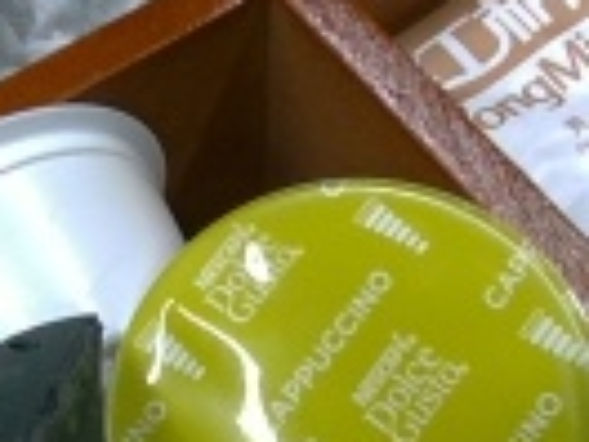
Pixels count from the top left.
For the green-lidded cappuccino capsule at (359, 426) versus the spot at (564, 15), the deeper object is the spot at (564, 15).
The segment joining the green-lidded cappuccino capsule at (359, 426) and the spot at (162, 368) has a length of 2 cm.
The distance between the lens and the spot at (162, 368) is 10 cm.
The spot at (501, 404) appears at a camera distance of 10 cm.
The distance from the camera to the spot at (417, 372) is 10 cm.
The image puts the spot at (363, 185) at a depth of 11 cm.
